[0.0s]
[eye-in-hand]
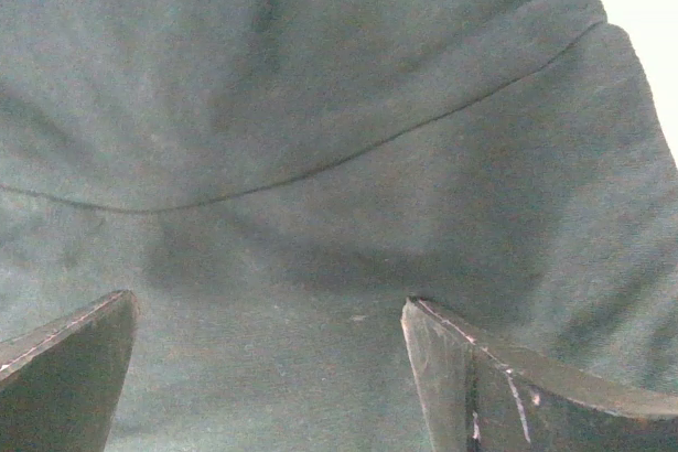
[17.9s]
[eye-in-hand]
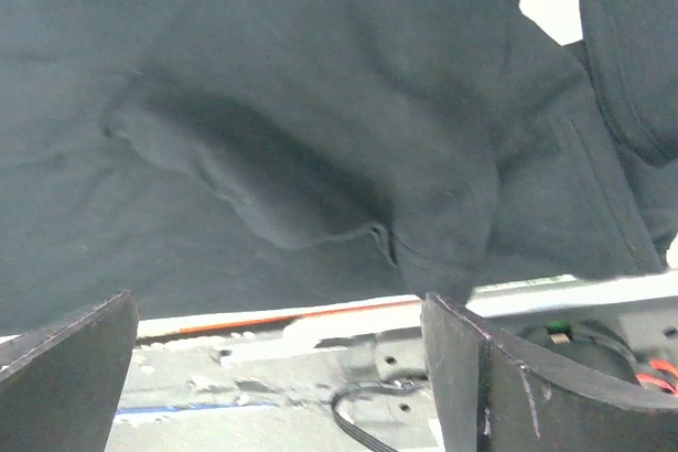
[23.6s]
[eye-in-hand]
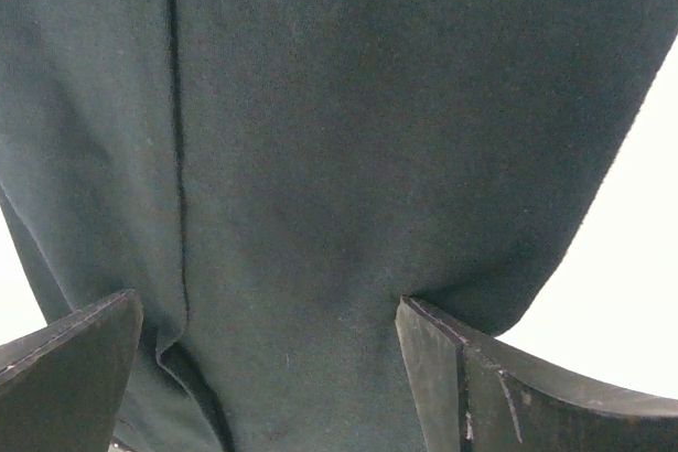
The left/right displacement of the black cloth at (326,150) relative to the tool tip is 1.5 centimeters to the right.
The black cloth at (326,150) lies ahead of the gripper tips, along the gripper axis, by 2.0 centimeters.
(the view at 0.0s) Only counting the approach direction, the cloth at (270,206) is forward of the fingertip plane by 2.8 centimeters.
